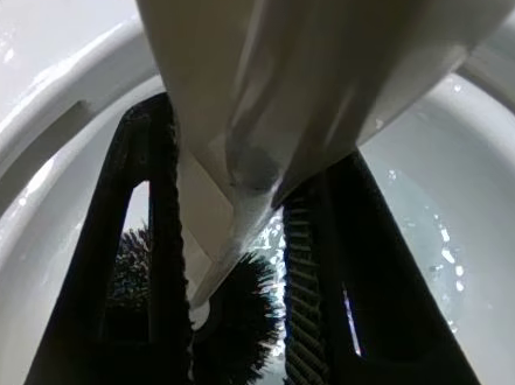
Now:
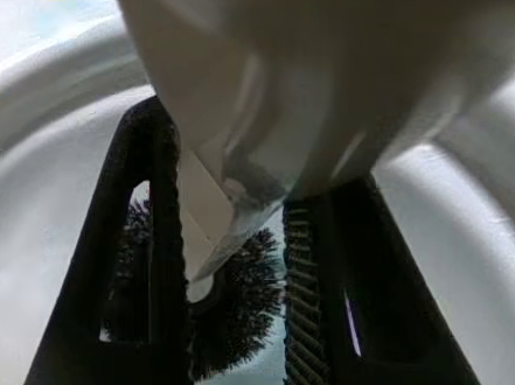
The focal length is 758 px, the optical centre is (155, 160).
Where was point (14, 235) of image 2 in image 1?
hidden
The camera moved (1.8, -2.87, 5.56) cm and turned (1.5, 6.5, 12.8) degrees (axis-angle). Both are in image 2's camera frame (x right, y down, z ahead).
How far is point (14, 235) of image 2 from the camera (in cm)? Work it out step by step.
Match in image 1: hidden, so can't triangulate
Estimated depth: about 34.2 cm
